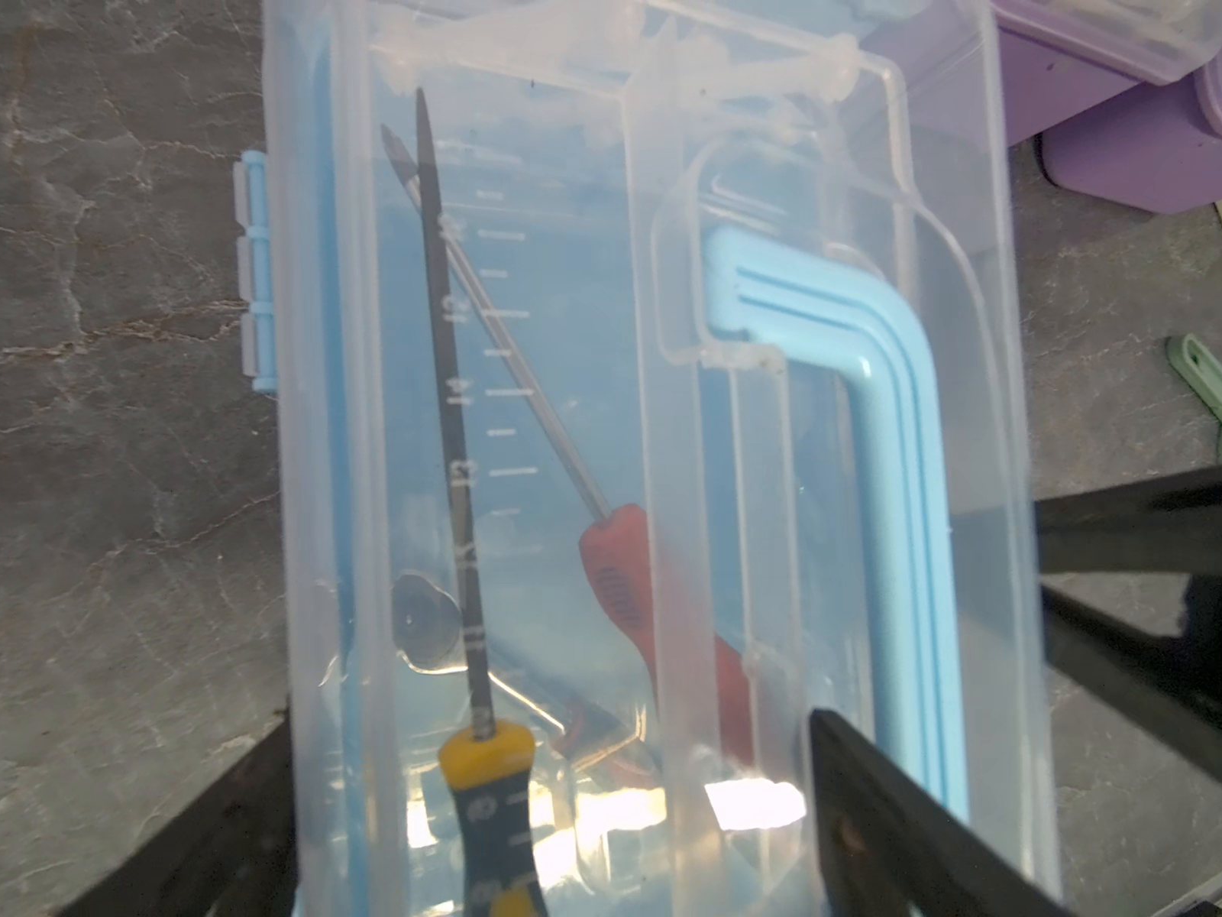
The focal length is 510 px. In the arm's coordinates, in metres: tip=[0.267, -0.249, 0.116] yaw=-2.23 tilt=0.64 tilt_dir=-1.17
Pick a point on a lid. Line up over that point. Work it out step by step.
Lid: pixel (1146, 46)
Where the gripper would land: (452, 619)
Offset right in the picture ≈ 0.273 m
Offset up in the picture ≈ 0.218 m
Picture right, in the arm's axes = (cos(yaw), sin(yaw)) = (cos(-2.23), sin(-2.23)) = (-0.612, -0.790)
Picture up, in the arm's axes = (-sin(yaw), cos(yaw)) = (0.790, -0.612)
Move = offset right × picture right + offset up × picture up = 0.273 × (-0.612, -0.790) + 0.218 × (0.790, -0.612) = (0.005, -0.349) m
New position = tip + move = (0.267, -0.249) + (0.005, -0.349) = (0.272, -0.598) m
Length of the move = √(0.005² + (-0.349)²) = 0.349 m
Lined up before moving (within 0.02 m)? 0.349 ≥ 0.02, so no
